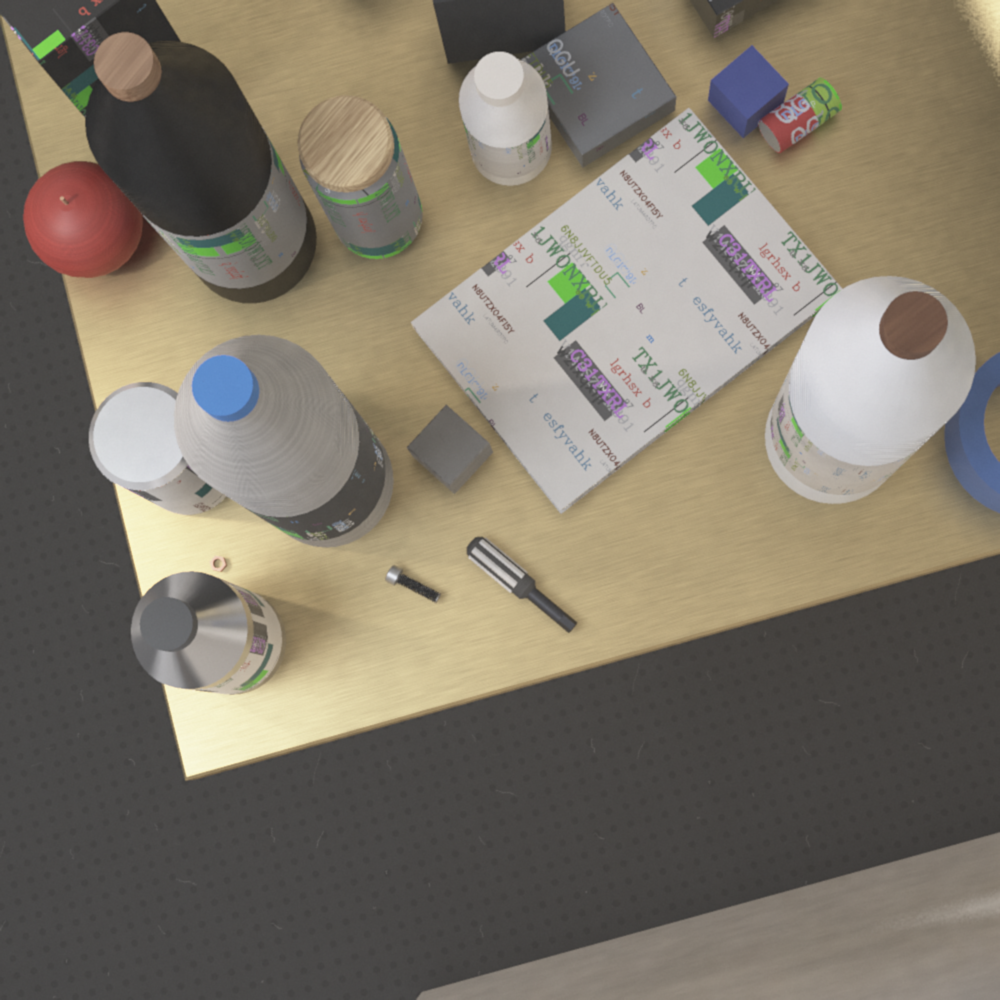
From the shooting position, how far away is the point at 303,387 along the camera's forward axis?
0.89 meters

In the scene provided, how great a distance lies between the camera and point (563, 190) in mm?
1157

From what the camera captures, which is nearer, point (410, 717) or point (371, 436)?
point (371, 436)

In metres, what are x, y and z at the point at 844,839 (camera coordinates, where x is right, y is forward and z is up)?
(0.389, 1.937, -0.383)

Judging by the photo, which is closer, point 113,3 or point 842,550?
point 113,3

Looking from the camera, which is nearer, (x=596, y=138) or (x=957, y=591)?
(x=596, y=138)

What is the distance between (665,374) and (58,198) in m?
0.41

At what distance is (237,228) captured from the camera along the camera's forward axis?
1.01 m

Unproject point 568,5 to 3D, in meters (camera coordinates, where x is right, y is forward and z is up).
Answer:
(0.047, 1.175, 0.338)

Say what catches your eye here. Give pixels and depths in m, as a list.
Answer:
- book [626, 309]: 1.125 m

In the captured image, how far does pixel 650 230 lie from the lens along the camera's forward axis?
1131 millimetres

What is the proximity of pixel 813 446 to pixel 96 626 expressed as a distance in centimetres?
125.5

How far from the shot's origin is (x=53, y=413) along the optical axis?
206.7 centimetres

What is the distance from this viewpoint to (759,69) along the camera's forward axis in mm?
1122

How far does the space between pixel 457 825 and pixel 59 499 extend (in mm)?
612

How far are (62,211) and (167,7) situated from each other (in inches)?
7.40

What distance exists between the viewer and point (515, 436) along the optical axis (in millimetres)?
1118

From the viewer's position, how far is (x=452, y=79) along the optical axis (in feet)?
3.85
